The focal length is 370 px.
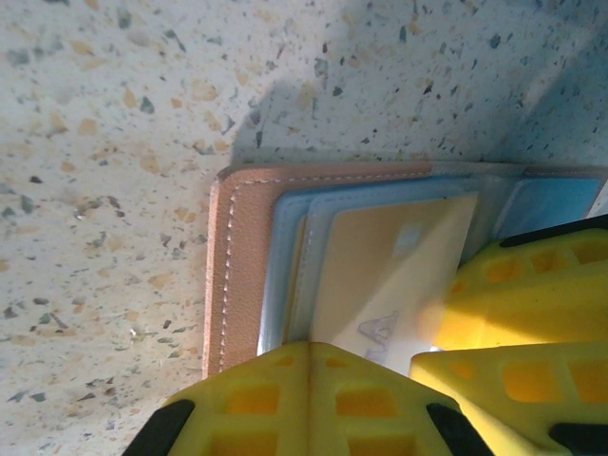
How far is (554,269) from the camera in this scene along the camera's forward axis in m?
0.11

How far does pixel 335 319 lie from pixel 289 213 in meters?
0.04

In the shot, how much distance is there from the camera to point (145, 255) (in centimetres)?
7.1

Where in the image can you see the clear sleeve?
(284, 275)

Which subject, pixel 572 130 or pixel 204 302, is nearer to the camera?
pixel 204 302

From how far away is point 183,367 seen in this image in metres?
0.09

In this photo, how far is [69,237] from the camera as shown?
0.06 metres

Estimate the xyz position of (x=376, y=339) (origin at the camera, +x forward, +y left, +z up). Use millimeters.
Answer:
(110, -22, -33)

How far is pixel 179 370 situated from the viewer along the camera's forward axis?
88 mm

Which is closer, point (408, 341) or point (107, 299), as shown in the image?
point (107, 299)

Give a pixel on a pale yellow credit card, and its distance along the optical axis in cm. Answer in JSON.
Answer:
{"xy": [389, 275], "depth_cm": 10.2}

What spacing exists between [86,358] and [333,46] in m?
0.08

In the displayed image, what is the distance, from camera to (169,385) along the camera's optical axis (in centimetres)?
8.8

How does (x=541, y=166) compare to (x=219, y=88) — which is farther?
(x=541, y=166)

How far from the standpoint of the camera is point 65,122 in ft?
0.18

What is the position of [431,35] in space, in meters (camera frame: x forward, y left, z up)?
(0.081, -0.028, 0.042)

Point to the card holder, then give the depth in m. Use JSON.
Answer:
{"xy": [233, 266], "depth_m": 0.080}

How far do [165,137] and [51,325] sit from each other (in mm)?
41

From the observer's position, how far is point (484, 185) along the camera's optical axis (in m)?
0.11

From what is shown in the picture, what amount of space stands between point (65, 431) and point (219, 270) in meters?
0.05
